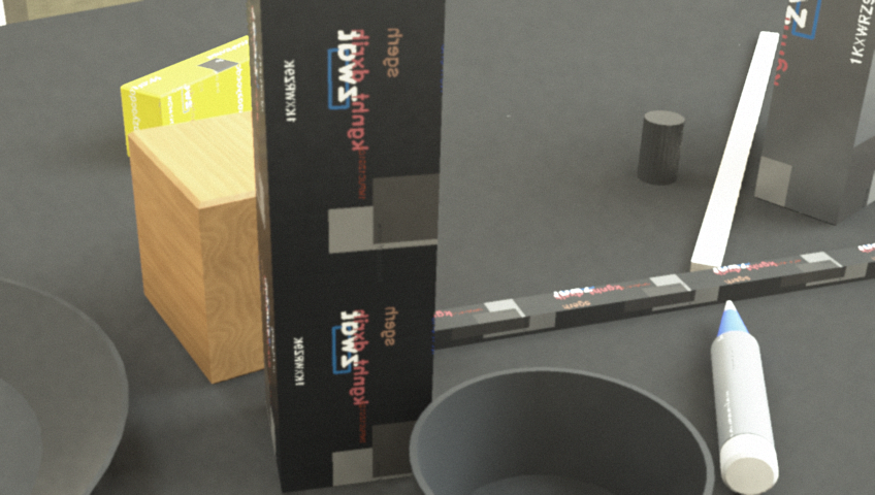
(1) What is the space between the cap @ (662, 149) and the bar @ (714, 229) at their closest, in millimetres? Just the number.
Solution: 16
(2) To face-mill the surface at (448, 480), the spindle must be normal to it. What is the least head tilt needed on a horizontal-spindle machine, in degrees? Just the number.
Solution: 15
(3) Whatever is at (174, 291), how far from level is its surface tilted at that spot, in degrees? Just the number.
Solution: 90
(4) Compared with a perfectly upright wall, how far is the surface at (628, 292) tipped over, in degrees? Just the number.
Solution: 90
